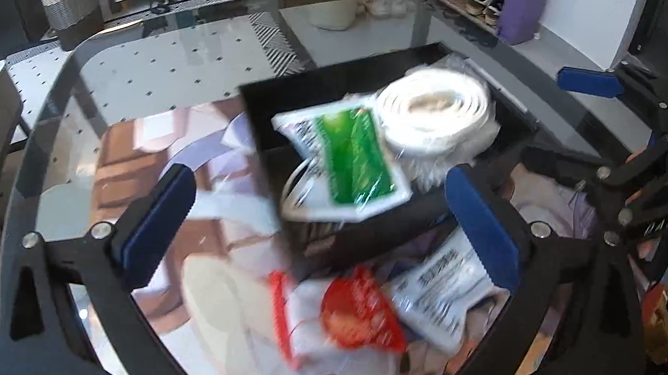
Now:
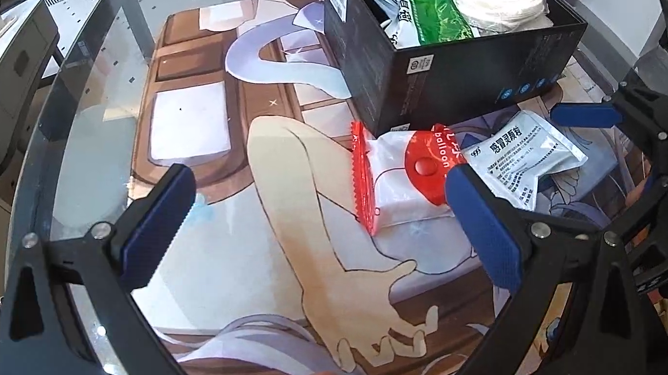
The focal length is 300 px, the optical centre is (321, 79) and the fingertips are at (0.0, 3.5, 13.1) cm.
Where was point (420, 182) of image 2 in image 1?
[335, 333]
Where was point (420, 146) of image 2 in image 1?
[335, 300]
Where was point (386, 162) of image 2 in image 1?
[302, 314]
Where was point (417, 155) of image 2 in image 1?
[331, 310]
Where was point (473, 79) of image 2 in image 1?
[397, 219]
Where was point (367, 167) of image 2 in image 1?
[285, 317]
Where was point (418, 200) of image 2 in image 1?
[334, 347]
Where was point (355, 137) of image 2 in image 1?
[274, 287]
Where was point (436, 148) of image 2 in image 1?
[352, 301]
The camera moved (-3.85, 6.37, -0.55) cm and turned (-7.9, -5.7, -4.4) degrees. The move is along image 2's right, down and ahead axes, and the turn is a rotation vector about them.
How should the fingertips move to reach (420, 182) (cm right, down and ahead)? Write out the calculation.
Match in image 1: (335, 333)
Lens distortion: too large to triangulate
Depth ~ 13.4 cm
Right of the camera ~ 4.8 cm
Down from the camera ~ 5.0 cm
Offset = (right, down, depth) - fingertips = (4.8, 5.0, 13.4) - (0.0, 3.5, 13.1) = (4.8, 1.5, 0.3) cm
Between the fingers? maybe
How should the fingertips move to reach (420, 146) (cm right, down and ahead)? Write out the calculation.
Match in image 1: (335, 300)
Lens distortion: too large to triangulate
Depth ~ 14.9 cm
Right of the camera ~ 5.2 cm
Down from the camera ~ 3.5 cm
Offset = (right, down, depth) - fingertips = (5.2, 3.5, 14.9) - (0.0, 3.5, 13.1) = (5.2, 0.0, 1.8) cm
Between the fingers? no
